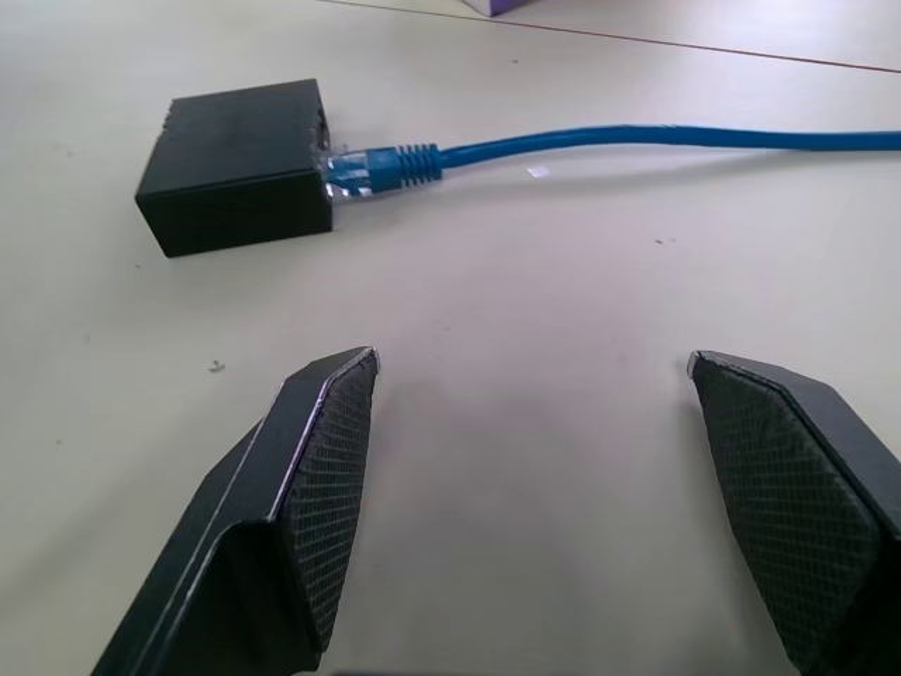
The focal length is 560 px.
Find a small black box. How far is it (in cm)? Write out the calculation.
Pixel: (230, 179)
Edges: (141, 183), (318, 154)
Size in the image = √((318 - 141)² + (183 - 154)²) = 179 px
Physical size ≈ 4.4 cm
Depth = focal length · physical size / size in the image = 560 · 4.4 / 179 = 13.8 cm
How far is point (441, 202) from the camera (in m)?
0.15
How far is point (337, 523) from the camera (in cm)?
7.4
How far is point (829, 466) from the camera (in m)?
0.06
